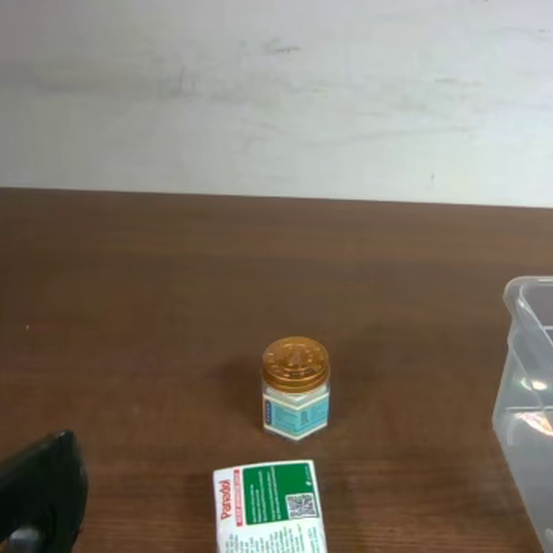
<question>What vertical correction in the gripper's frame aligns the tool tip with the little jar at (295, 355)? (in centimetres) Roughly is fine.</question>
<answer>10 cm down</answer>
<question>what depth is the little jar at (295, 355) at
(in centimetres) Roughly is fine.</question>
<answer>29 cm</answer>
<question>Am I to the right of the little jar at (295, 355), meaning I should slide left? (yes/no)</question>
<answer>Yes</answer>
